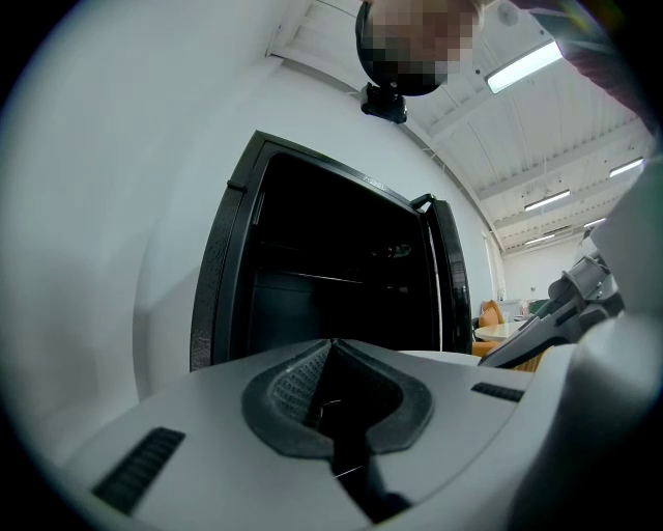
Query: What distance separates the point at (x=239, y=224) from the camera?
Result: It's roughly 0.146 m from the lens.
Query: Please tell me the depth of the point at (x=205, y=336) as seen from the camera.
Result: Approximately 0.119 m.
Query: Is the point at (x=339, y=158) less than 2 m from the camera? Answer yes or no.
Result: Yes
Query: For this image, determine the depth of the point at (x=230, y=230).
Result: Its depth is about 0.142 m.
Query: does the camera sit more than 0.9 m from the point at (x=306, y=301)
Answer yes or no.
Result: No
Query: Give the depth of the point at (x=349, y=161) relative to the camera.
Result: Estimated at 0.825 m.
